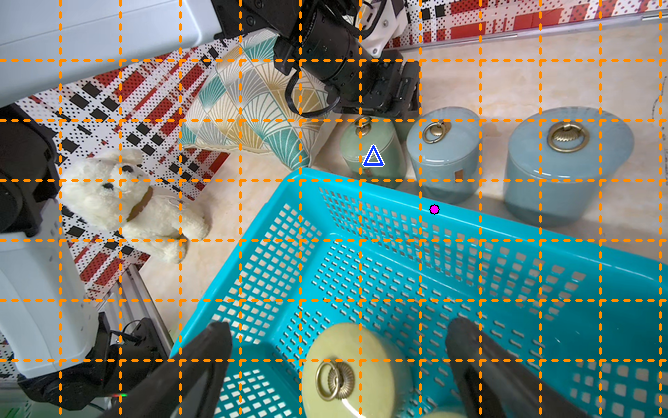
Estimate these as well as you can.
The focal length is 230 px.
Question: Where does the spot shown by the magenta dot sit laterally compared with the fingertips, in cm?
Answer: right: 8 centimetres

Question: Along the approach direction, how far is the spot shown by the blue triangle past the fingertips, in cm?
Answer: 23 centimetres

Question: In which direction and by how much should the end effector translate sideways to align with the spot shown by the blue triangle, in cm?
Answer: right: 5 centimetres

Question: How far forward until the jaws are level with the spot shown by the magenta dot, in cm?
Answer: 12 centimetres

